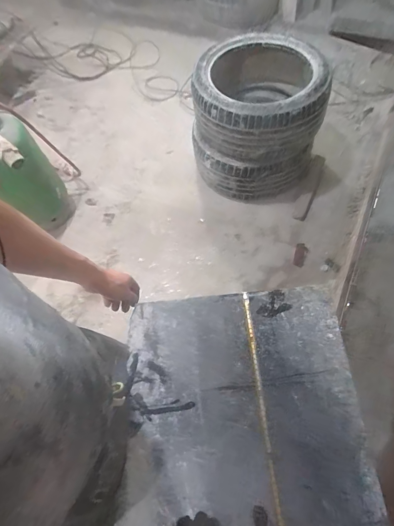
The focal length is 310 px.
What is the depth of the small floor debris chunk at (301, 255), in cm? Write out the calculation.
Opposite edges: (304, 243), (295, 266)
Actual size ≈ 12.0 cm
Apparent size = √((304 − 295)² + (266 − 243)²) = 25 px
Depth = focal length × actual size / apparent size = 310 × 12.0 / 25 = 148.8 cm
